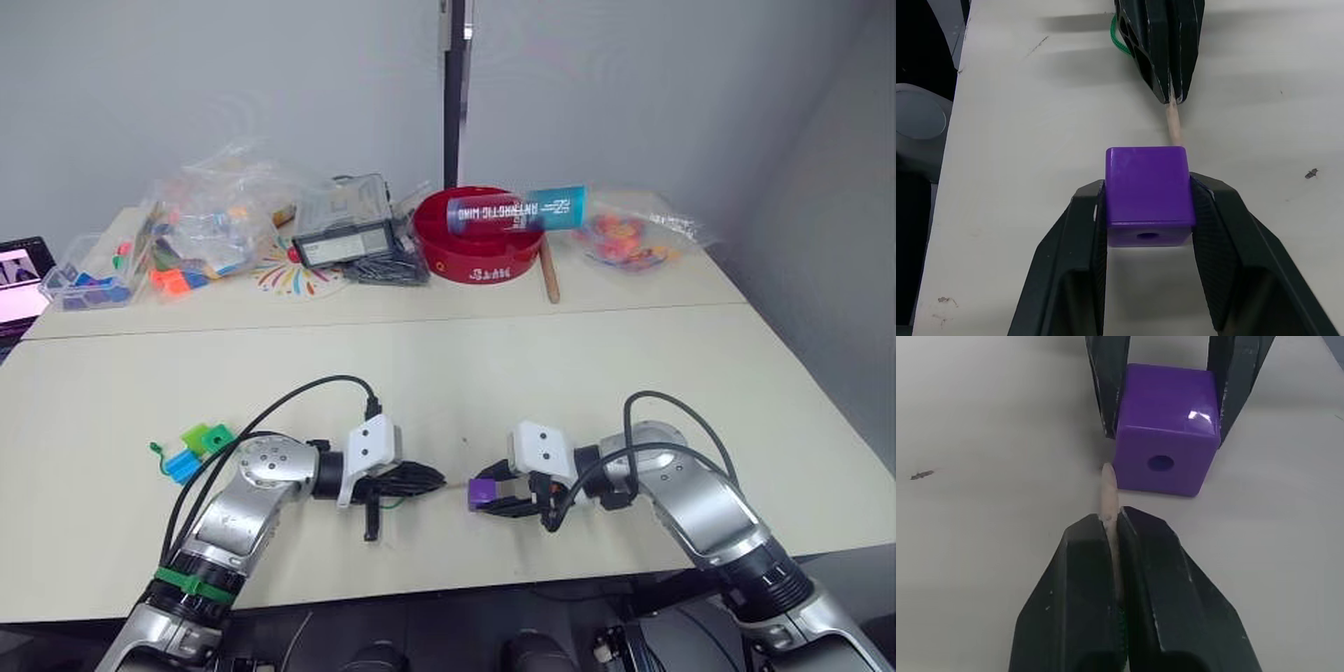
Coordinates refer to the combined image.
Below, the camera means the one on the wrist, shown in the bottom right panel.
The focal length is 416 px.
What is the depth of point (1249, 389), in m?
0.119
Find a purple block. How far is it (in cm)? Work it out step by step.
Location: (1165, 427)
Endpoints: (1118, 425), (1220, 436)
Size in the image = sqrt((1220 - 1118)^2 + (436 - 425)^2) = 103 px
True size: about 2.8 cm
Depth = focal length * true size / size in the image = 416 * 2.8 / 103 = 11.3 cm
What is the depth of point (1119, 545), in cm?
8.9
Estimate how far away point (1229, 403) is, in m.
0.120
